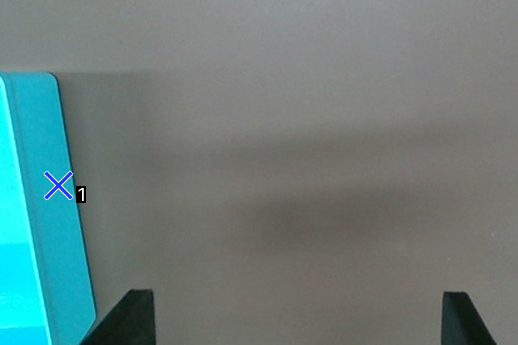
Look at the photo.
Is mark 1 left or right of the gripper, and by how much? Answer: 0.28 m to the left
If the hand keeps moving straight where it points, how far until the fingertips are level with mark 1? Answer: 0.35 m
